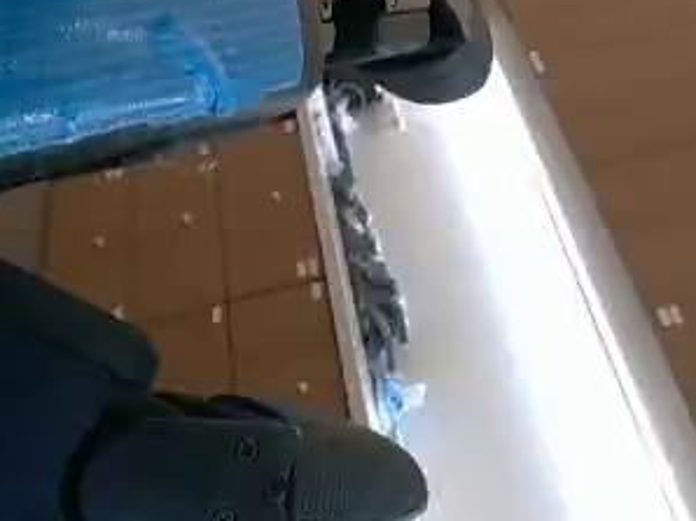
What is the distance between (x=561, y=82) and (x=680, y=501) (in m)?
1.170

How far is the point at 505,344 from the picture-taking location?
2.308 m

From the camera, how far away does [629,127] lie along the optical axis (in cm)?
229.5

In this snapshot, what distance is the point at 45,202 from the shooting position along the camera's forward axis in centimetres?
257.4

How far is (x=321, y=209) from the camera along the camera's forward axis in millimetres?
2351

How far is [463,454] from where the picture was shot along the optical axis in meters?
2.128

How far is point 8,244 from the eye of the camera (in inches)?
89.59

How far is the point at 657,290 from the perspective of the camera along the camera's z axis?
6.442ft

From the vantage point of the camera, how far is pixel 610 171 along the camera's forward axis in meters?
2.217

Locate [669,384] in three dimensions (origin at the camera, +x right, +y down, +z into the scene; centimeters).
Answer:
(64.3, 24.9, 183.5)

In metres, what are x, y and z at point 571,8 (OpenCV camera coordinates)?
(0.632, -0.713, 2.648)

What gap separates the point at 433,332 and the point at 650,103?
31.21 inches

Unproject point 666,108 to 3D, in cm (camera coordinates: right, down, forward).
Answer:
(79.1, -37.5, 230.8)

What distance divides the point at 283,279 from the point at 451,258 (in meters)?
0.546

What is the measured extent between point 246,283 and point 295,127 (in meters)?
0.570

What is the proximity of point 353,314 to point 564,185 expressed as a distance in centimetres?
63.2

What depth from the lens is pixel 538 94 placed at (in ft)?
8.180

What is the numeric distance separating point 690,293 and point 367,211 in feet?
3.067
